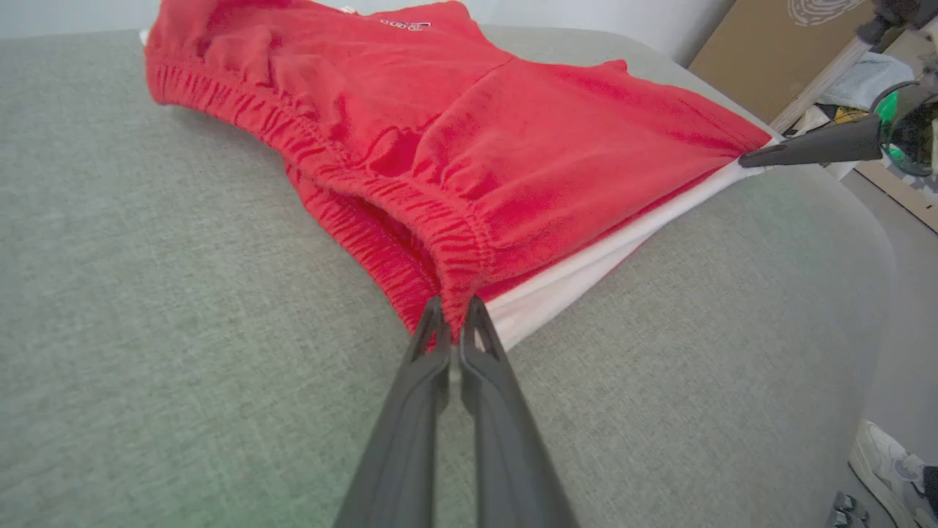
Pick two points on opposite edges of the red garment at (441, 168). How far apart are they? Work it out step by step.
True span: about 21.6 cm
Edge pixels: (146, 64), (612, 229)
Apparent span = sqrt((612 - 146)^2 + (229 - 64)^2) = 494 px
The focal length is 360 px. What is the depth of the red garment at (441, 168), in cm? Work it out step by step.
Depth = focal length * true span / apparent span = 360 * 21.6 / 494 = 15.7 cm
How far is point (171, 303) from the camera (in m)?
0.11
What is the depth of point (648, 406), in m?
0.14
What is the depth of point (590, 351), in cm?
15.1
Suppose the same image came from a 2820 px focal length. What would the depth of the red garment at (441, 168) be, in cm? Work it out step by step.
Depth = focal length * true span / apparent span = 2820 * 21.6 / 494 = 123.3 cm
